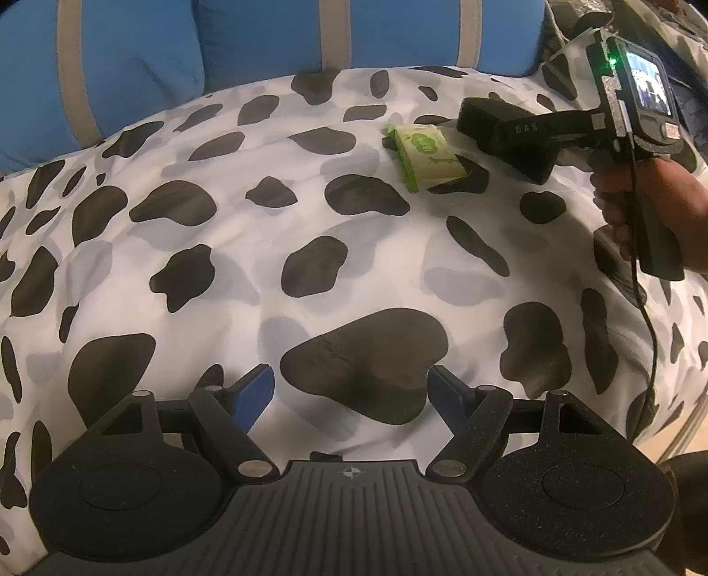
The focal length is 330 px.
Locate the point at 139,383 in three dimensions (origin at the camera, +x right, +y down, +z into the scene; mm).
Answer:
(-144, 60, 185)

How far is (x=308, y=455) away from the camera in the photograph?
6.67 inches

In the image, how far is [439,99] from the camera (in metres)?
0.38

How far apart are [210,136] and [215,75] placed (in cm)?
17.1

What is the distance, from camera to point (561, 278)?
0.771 ft

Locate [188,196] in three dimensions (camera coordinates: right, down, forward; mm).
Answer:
(-152, -92, 271)

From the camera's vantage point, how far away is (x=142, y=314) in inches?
8.57

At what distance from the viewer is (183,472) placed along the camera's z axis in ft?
0.18

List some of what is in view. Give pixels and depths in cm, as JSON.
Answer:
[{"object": "packet", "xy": [427, 155], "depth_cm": 29.3}, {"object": "sheet", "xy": [221, 248], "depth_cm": 24.7}, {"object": "sponge", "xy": [482, 118], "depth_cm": 30.0}]

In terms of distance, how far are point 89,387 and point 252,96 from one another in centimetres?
38.7

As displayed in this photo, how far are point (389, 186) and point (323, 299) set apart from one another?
0.13 meters

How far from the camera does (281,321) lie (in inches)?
8.56

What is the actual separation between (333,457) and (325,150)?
282 mm

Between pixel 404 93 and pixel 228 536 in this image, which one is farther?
pixel 404 93

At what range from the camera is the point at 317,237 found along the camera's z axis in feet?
0.85

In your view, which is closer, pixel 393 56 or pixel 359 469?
pixel 359 469

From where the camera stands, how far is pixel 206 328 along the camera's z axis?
205mm

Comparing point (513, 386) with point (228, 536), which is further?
point (513, 386)
